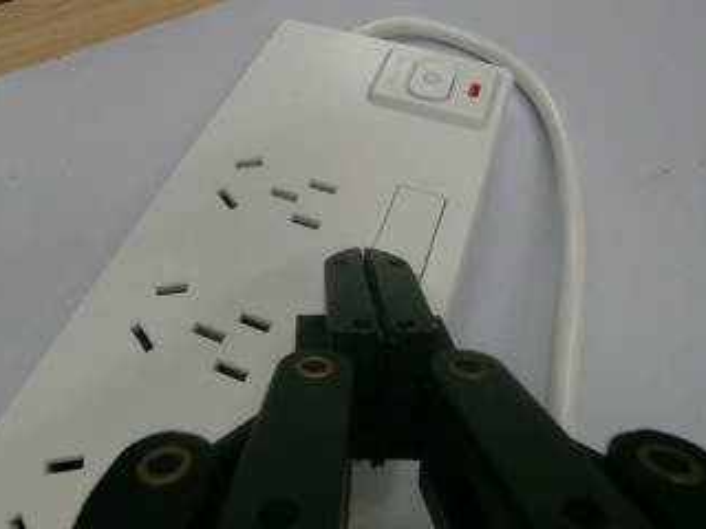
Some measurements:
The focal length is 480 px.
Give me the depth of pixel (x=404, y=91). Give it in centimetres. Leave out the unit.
15.3

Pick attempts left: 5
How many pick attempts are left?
There are 5 pick attempts left.

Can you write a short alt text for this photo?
A black gripper reaches over a white power strip lying on a pale surface.

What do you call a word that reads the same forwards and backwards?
A palindrome

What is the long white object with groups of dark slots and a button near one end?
A power strip

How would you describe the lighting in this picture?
Soft and slightly dim

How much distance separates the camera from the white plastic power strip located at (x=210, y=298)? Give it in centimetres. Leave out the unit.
11.6

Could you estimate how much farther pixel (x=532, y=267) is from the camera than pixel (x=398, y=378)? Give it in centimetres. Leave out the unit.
7.8

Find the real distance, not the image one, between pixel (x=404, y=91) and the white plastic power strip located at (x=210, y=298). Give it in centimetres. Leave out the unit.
9.0

